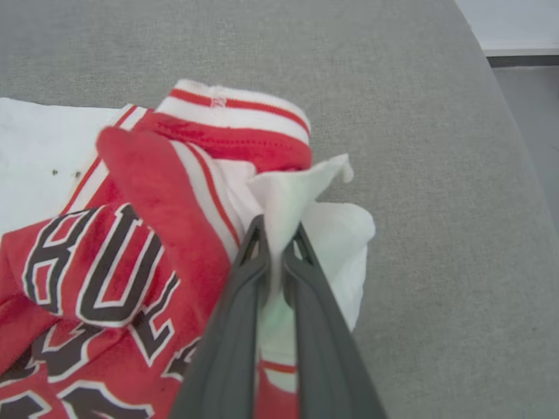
the spot at pixel 380,216 depth (from camera): 20 centimeters
depth to the spot at pixel 474,144: 23 centimeters
the spot at pixel 414,140 distance from viewpoint: 22 centimeters
